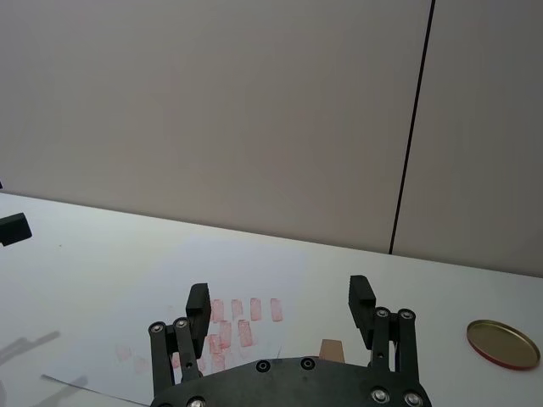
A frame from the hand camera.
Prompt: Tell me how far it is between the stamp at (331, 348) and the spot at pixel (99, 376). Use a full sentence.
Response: The stamp at (331, 348) and the spot at pixel (99, 376) sit about 221 millimetres from each other.

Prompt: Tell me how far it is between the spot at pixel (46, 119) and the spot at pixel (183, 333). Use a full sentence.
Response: The spot at pixel (46, 119) and the spot at pixel (183, 333) sit about 636 millimetres from each other.

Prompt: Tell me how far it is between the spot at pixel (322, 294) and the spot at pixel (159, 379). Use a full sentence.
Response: The spot at pixel (322, 294) and the spot at pixel (159, 379) sit about 342 millimetres from each other.

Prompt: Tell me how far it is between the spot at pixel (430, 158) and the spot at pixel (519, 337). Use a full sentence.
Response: The spot at pixel (430, 158) and the spot at pixel (519, 337) sit about 231 millimetres from each other.

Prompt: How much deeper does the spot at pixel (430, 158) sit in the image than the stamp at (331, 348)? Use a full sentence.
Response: The depth gap between the stamp at (331, 348) and the farther spot at pixel (430, 158) is 143 millimetres.

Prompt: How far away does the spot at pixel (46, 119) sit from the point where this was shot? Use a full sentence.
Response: From the lens, the spot at pixel (46, 119) is about 604 millimetres away.

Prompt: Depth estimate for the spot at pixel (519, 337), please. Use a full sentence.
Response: Looking through the camera, the spot at pixel (519, 337) is about 366 millimetres away.

